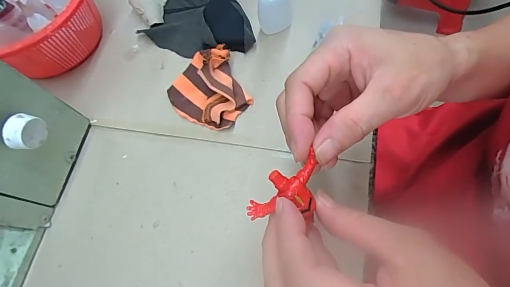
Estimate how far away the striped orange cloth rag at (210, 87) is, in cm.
32.5
